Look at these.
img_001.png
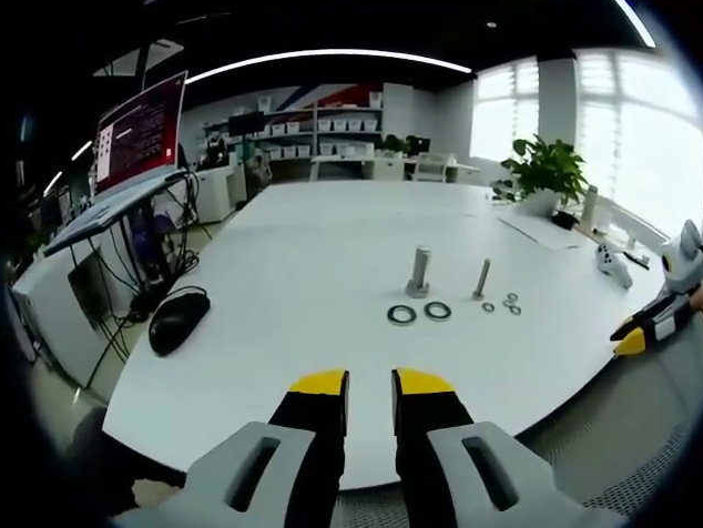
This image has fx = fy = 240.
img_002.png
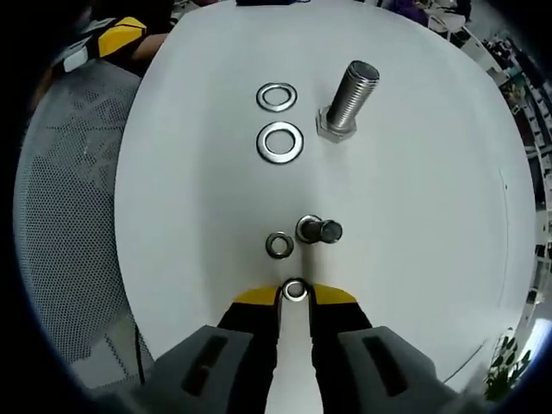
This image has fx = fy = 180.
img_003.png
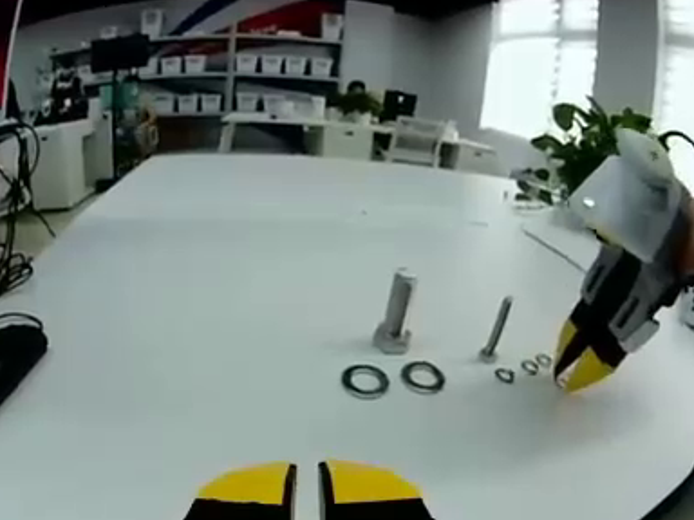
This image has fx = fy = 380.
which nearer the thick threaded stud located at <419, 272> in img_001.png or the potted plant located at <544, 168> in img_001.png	the thick threaded stud
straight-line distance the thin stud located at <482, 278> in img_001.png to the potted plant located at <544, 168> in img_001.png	32.1 in
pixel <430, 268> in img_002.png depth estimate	5.0 in
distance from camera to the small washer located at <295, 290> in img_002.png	4.8 in
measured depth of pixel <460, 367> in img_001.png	8.0 in
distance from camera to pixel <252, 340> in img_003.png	11.9 in
